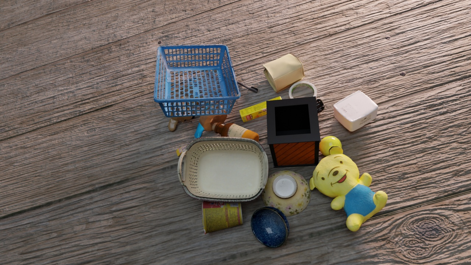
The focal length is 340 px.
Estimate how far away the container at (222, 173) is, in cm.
99.1
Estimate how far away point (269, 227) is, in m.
0.91
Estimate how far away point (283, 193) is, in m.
0.96
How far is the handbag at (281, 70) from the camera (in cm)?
117.9
